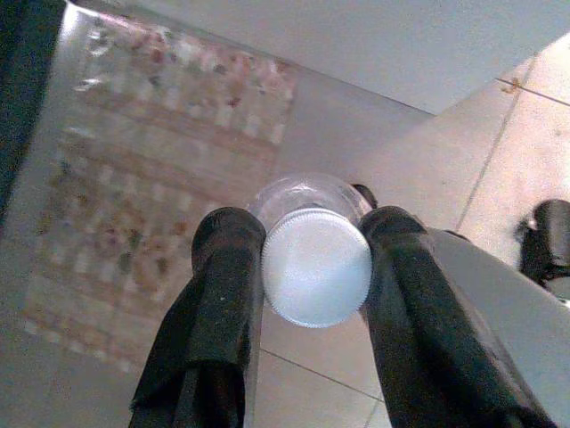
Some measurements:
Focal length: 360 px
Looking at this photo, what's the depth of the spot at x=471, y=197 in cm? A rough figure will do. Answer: 61 centimetres.
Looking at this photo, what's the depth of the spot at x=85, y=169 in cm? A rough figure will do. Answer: 67 centimetres.
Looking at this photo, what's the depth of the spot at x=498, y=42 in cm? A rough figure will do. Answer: 33 centimetres.
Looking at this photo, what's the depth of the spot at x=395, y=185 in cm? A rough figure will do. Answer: 62 centimetres.
